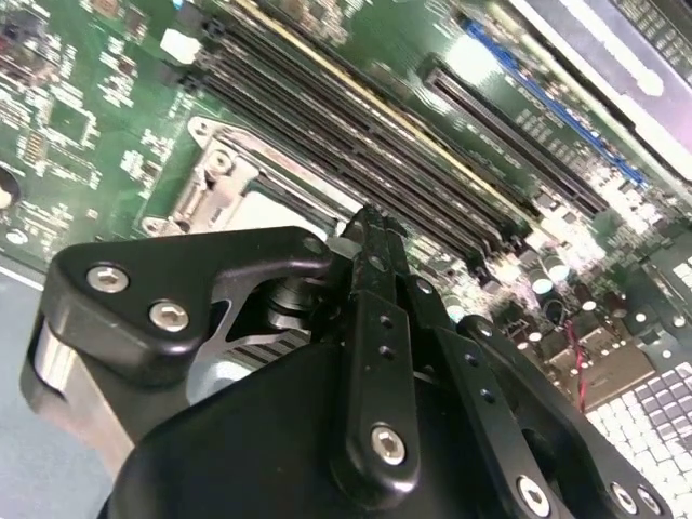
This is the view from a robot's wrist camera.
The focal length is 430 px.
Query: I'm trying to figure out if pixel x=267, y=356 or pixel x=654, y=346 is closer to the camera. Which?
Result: pixel x=654, y=346
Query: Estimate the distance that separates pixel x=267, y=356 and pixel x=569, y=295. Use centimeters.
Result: 16.0
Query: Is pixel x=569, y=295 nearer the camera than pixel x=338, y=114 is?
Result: No
